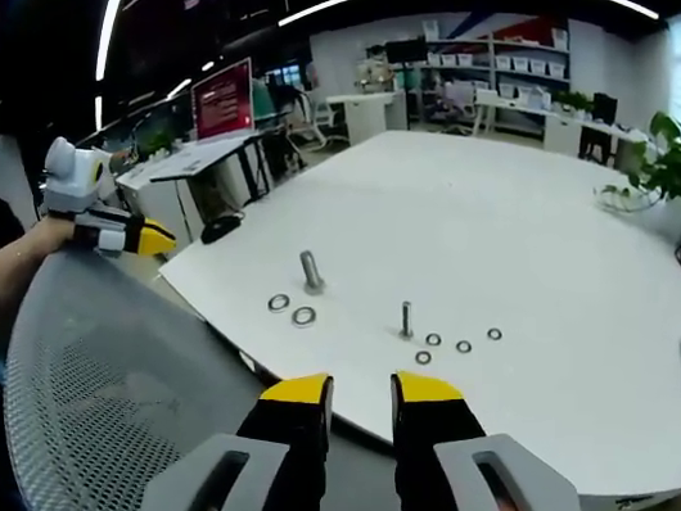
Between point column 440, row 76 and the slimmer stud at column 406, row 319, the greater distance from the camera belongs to point column 440, row 76.
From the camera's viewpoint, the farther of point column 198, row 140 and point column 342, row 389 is point column 198, row 140.
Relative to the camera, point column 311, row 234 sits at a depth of 56.3 cm.
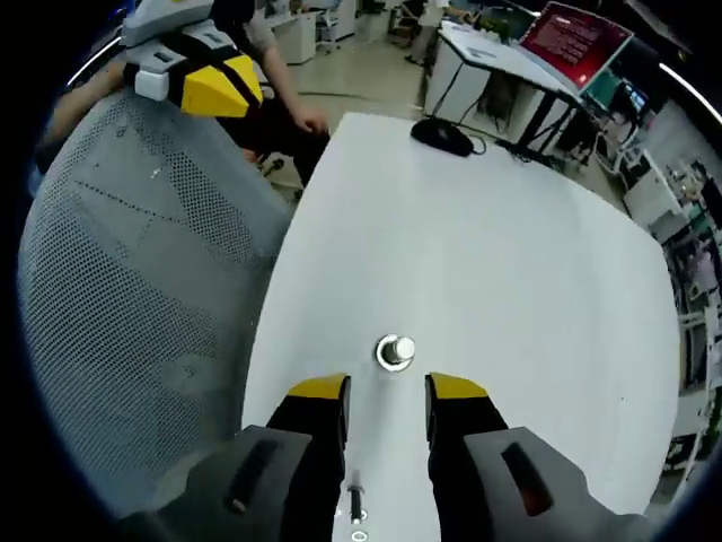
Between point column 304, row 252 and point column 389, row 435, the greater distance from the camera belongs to point column 304, row 252.
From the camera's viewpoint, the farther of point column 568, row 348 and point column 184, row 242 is point column 568, row 348.
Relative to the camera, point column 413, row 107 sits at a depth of 190.9 cm.
